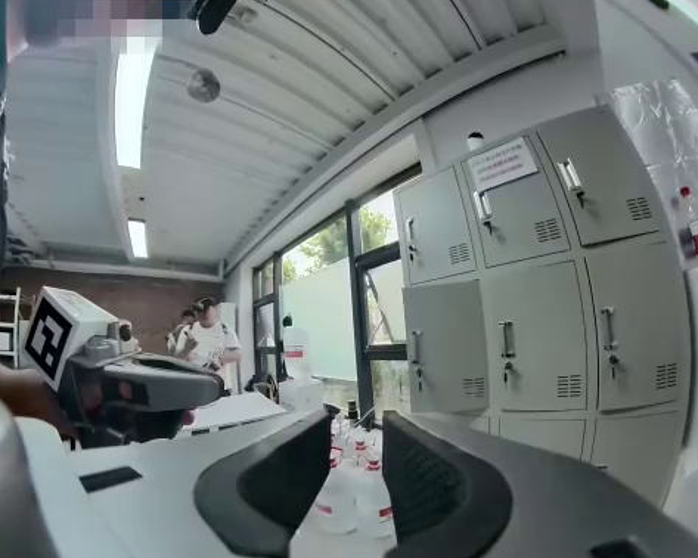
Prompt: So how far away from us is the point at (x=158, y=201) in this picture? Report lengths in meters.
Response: 2.29 m

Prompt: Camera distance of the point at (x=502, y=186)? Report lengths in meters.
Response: 0.63 m

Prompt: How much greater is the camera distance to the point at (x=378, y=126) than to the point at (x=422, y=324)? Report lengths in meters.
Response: 0.91 m

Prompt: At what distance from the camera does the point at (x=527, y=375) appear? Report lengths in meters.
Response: 0.50 m

